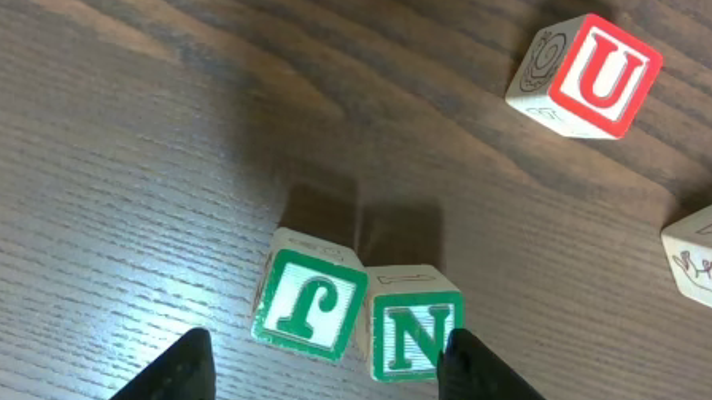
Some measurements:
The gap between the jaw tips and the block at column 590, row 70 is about 4.9 inches.
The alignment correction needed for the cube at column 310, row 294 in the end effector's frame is 0.1 inches to the left and 1.1 inches down.
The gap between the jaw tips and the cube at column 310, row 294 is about 2.5 inches.
